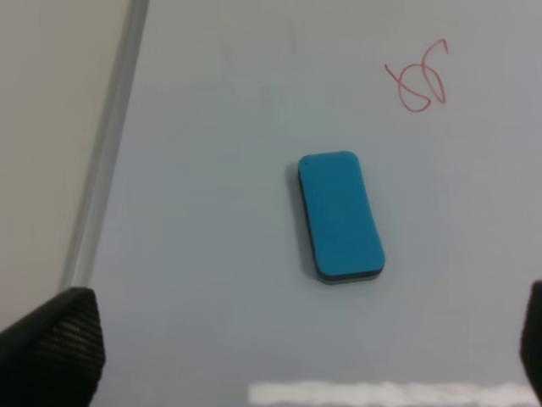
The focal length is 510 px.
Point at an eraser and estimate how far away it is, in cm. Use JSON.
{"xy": [339, 216], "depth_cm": 38.2}
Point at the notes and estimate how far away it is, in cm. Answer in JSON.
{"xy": [419, 78], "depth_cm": 46.0}
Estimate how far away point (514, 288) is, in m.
0.376
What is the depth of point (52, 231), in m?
0.402
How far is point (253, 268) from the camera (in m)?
0.381
